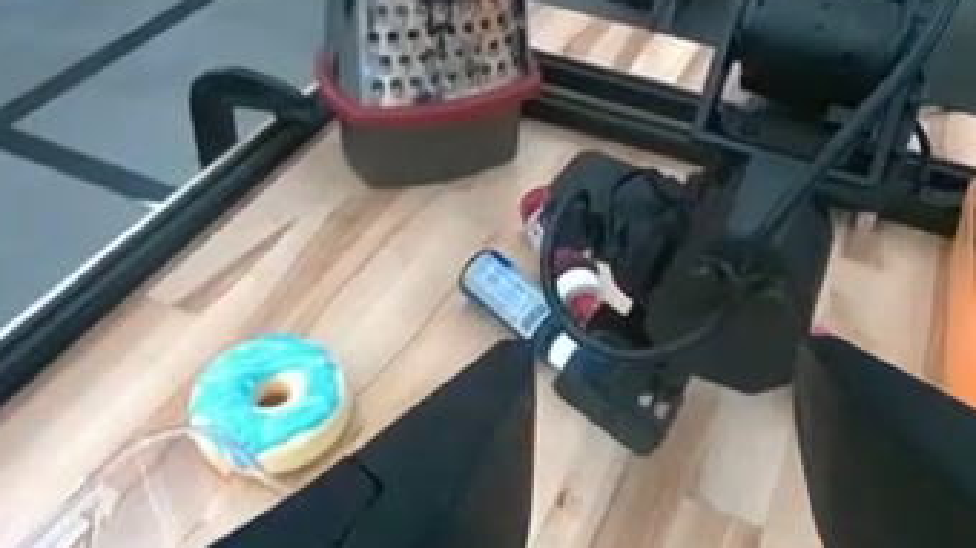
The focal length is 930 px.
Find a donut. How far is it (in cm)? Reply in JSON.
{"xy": [271, 397], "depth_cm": 50.1}
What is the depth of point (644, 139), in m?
0.763
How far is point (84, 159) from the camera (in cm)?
208.9
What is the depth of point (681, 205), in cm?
43.8
